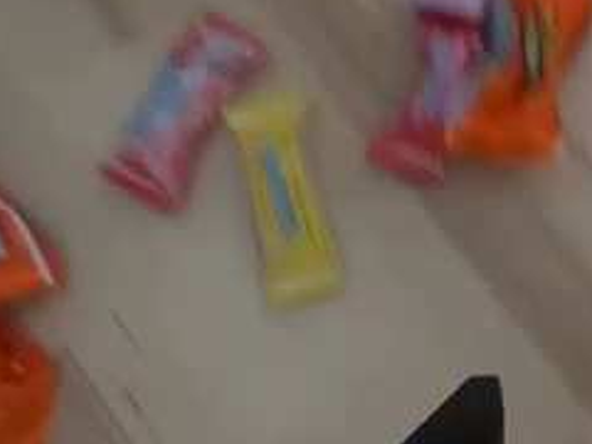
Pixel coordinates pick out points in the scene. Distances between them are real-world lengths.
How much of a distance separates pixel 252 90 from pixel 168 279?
0.209 ft

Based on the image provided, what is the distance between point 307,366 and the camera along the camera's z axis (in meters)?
0.238

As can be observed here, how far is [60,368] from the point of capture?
0.814 ft

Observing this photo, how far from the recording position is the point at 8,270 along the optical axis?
0.241m

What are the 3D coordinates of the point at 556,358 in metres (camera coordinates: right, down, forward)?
(0.077, 0.041, 0.228)

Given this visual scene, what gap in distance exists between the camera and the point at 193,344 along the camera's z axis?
244mm

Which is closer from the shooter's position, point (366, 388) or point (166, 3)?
point (366, 388)

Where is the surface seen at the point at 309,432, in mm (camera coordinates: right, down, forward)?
(4, 61, 233)

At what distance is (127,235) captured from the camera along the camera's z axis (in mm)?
255

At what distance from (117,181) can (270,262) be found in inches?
2.02

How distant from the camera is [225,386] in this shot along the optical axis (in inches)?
9.45

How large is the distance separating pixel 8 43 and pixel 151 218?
0.241 ft

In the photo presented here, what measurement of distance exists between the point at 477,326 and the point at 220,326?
0.076 metres

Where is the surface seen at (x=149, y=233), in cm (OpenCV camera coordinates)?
(-4.2, 0.4, 25.4)

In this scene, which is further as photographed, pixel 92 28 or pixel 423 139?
pixel 92 28

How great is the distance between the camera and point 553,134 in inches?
8.64

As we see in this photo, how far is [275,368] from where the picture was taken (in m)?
0.239

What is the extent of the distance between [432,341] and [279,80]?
95mm

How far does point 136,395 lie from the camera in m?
0.243

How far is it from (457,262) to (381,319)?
29 mm
